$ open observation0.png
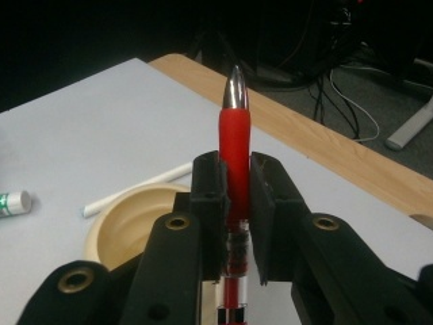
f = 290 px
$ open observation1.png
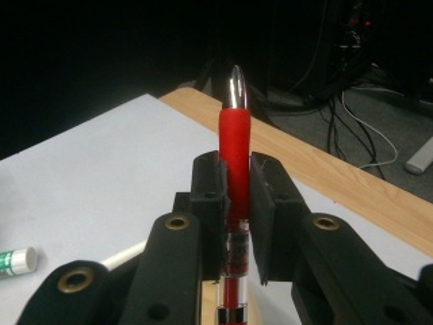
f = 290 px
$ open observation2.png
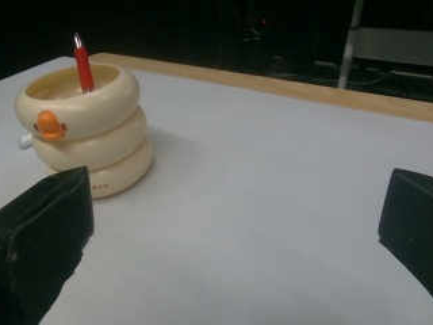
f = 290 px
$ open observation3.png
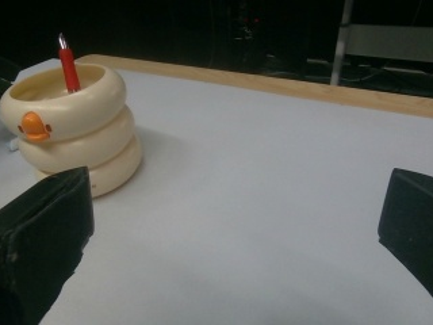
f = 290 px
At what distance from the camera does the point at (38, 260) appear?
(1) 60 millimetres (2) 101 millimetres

(1)

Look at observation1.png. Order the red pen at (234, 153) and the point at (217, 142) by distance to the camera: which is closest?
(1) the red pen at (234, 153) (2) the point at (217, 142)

(1)

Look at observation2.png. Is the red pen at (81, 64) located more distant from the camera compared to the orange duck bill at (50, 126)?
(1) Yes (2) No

(1)

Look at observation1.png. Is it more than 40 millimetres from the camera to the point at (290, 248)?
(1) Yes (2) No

(1)

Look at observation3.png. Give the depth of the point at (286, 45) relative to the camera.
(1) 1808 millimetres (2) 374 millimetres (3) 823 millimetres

(1)

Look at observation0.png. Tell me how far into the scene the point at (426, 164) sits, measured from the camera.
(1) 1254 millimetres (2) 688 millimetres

(1)

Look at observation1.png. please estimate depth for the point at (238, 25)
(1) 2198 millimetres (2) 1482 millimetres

(2)

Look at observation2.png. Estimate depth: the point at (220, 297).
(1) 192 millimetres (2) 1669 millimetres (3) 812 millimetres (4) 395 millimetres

(1)

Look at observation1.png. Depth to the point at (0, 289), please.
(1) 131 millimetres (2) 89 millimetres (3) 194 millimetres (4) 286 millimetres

(4)

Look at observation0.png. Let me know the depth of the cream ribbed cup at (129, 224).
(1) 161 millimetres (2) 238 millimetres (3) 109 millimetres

(2)

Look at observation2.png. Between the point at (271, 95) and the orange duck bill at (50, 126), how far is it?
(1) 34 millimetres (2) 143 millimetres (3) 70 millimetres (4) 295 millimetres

(4)

